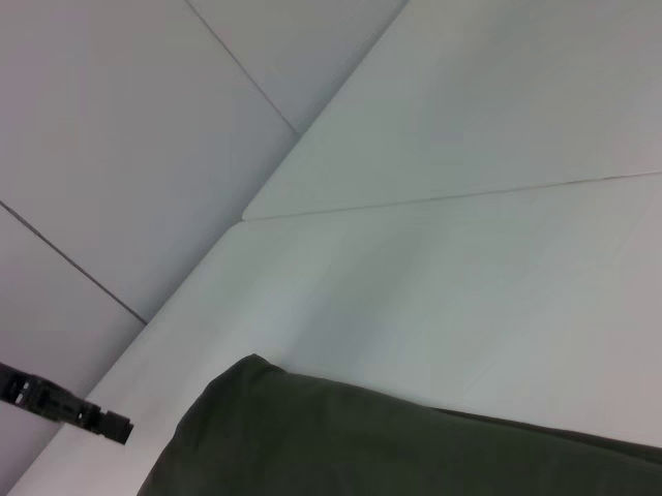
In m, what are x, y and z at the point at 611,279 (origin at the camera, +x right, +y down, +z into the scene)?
(0.175, 0.019, 0.402)

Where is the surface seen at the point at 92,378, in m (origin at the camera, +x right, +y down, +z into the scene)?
(-0.331, 0.174, 0.857)

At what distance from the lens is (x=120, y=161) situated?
0.867 metres

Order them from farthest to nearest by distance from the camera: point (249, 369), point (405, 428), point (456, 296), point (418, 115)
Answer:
point (418, 115)
point (249, 369)
point (456, 296)
point (405, 428)

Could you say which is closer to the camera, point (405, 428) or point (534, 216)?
point (405, 428)

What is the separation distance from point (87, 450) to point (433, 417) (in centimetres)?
48.6

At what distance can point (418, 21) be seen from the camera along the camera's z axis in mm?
1062

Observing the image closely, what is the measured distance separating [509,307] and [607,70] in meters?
0.277

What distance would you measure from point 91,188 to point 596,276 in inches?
26.33

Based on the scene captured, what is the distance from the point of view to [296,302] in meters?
0.648

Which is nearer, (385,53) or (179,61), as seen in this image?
(179,61)

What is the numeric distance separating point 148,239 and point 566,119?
58.8cm

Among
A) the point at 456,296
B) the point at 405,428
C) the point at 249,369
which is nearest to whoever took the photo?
the point at 405,428

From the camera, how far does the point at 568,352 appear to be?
384 millimetres

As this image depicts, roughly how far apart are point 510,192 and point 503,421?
0.766ft

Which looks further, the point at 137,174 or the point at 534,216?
the point at 137,174

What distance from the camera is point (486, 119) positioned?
2.179 ft

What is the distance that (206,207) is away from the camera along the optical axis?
3.116ft

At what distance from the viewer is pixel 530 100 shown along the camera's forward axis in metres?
0.633

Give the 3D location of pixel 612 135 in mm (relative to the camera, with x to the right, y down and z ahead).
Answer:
(221, -92, 508)

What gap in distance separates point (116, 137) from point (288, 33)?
1.089 ft

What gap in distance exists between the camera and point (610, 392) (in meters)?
0.347

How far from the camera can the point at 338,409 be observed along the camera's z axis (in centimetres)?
45.9
